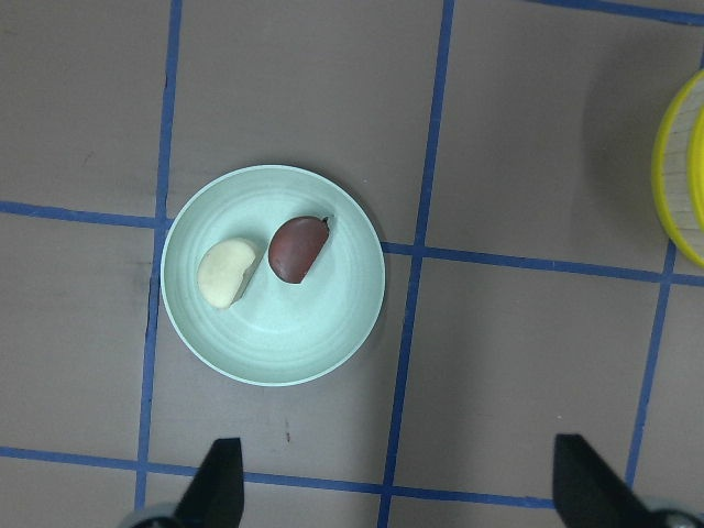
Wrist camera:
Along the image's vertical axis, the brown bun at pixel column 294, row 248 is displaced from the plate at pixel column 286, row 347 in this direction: up.
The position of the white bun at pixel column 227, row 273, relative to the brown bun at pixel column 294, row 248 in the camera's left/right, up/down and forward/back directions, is 5.8 cm left, 2.2 cm down and 0.1 cm forward.
